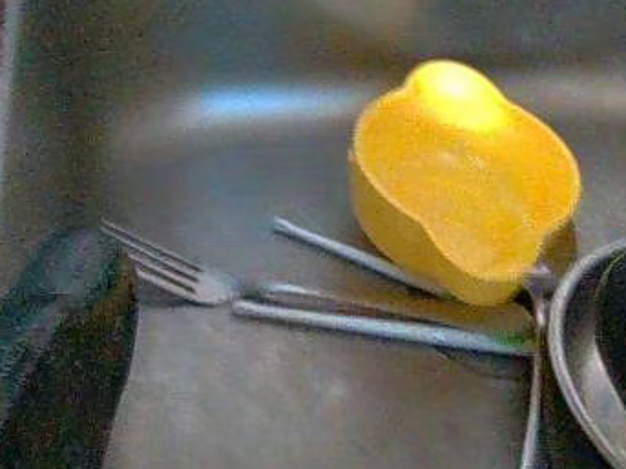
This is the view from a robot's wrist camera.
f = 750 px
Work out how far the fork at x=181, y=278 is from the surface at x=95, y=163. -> 6.2 cm
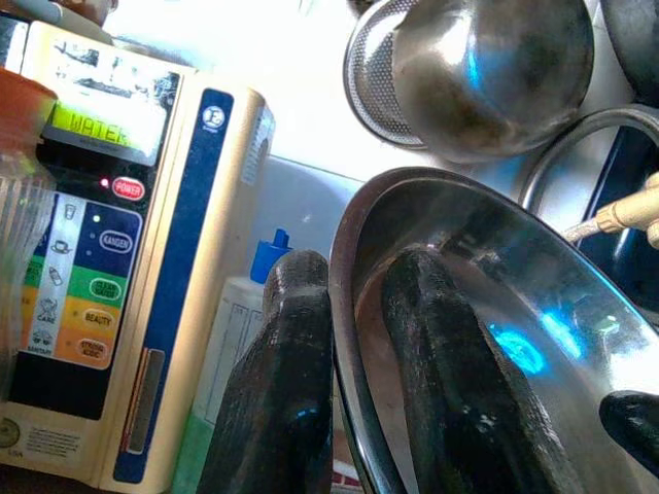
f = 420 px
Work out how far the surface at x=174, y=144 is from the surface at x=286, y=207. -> 20.4 cm
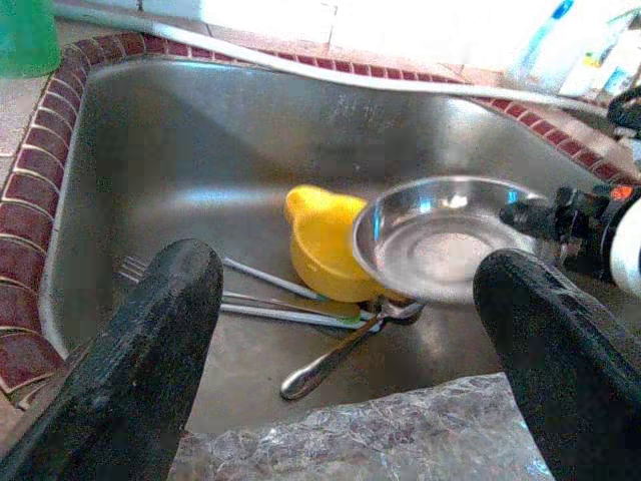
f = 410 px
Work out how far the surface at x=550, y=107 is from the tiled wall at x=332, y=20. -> 25.9 cm
